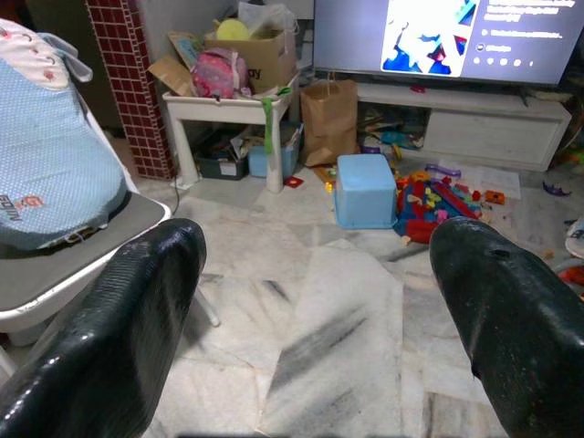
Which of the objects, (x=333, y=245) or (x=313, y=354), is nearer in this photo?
(x=313, y=354)

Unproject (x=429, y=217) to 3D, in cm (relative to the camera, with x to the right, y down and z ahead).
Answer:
(52.3, -0.6, 141.3)

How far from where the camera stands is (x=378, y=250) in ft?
4.330

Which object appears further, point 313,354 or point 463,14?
point 463,14

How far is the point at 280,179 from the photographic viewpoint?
1621mm

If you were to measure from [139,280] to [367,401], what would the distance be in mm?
957

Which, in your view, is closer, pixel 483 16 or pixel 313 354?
pixel 313 354

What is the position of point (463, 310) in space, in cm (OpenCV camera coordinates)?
(4.0, 2.1, 8.5)

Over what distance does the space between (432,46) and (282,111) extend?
0.823m

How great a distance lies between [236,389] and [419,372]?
46.6cm

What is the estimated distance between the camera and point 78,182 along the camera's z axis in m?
0.770

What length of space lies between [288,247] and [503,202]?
0.927m

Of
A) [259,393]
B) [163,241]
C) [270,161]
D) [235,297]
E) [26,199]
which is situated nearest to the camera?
[163,241]

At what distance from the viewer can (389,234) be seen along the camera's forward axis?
1.388m

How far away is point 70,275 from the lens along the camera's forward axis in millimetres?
697

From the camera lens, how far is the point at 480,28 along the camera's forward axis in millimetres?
1626

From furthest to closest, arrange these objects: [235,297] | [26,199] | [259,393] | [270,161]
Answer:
[270,161] > [235,297] > [259,393] > [26,199]

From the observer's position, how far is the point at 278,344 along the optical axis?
102.5 centimetres

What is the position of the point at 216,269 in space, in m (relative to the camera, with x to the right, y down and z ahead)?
(-0.257, 0.171, 1.261)

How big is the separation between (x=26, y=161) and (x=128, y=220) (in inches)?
8.59

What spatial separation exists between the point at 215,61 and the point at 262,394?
1.170m

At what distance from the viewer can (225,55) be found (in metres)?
1.413

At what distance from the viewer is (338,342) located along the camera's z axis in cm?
102.4
